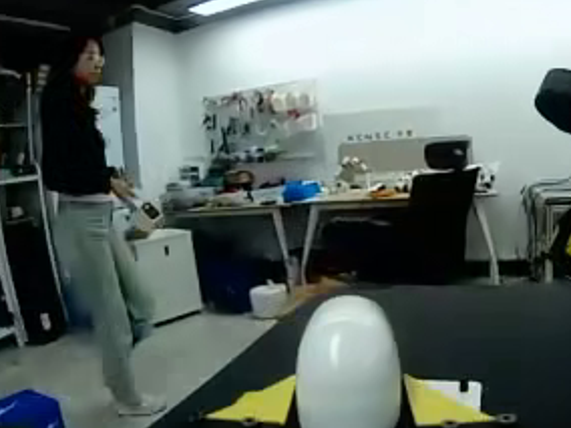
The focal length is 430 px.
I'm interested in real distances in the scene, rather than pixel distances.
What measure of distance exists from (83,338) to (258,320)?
1305 millimetres

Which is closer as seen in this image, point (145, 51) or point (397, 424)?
point (397, 424)

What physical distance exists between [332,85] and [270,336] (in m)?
3.025

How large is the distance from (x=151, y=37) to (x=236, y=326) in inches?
114.13

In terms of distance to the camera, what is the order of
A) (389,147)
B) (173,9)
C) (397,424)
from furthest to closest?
(173,9), (389,147), (397,424)

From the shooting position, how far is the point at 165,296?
291.2cm

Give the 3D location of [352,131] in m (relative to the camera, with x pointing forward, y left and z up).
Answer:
(3.340, -0.532, 0.665)

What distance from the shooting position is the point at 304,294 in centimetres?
262.4

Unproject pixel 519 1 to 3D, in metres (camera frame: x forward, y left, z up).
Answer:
(2.597, -1.727, 1.676)

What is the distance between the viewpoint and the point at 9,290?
8.477 feet

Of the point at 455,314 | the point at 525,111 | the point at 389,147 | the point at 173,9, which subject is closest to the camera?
the point at 455,314

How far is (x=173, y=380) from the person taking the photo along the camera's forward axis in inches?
81.45

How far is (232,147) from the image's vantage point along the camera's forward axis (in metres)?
3.891

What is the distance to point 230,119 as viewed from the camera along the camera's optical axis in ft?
12.743

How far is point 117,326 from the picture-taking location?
5.503 feet

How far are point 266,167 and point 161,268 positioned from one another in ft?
4.403

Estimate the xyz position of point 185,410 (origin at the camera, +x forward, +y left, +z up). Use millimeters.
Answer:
(465, 128, -234)

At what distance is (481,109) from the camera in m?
2.842

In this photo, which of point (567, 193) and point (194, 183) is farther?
point (194, 183)

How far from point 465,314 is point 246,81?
11.493 feet

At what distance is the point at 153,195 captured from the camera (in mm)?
3756

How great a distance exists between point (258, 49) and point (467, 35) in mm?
1853

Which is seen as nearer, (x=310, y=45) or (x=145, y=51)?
(x=310, y=45)
